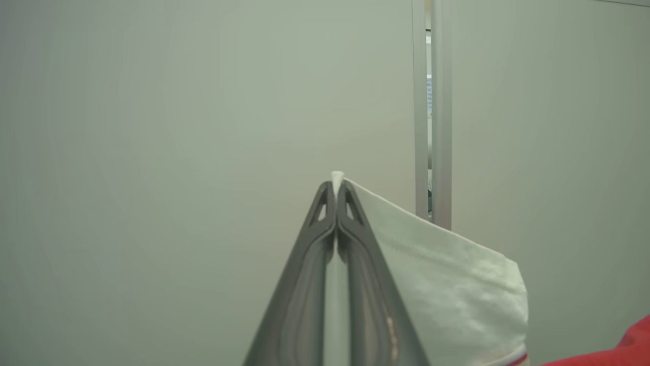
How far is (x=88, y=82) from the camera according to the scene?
40.2 centimetres

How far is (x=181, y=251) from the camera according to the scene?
454 millimetres

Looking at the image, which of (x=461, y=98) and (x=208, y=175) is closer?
(x=208, y=175)

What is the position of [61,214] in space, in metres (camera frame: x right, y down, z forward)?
(-0.471, 0.071, 0.418)

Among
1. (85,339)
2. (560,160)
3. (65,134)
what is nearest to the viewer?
(65,134)

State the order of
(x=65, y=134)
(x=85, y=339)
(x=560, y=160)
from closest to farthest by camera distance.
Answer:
(x=65, y=134), (x=85, y=339), (x=560, y=160)

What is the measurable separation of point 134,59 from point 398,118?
1.575 ft

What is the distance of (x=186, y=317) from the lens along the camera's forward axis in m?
0.467

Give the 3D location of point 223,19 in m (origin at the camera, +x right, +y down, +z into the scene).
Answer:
(-0.177, -0.270, 0.422)

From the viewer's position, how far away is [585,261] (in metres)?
0.556

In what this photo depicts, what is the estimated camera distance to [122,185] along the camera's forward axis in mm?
427

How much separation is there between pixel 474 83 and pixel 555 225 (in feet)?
1.231

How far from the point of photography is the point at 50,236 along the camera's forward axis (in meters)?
0.419

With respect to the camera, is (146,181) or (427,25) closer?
(146,181)

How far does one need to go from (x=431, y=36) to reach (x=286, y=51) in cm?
28.3

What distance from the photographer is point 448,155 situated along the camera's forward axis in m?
0.506

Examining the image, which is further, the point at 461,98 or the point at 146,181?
the point at 461,98

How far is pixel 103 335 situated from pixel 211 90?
1.672 feet

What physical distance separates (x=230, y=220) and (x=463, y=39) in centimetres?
57.5

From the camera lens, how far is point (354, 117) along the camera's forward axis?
471 mm

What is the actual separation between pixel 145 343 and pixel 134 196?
0.290m

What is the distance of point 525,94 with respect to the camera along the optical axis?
513mm

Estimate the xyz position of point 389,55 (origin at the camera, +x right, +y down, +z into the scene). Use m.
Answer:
(0.120, -0.226, 0.468)
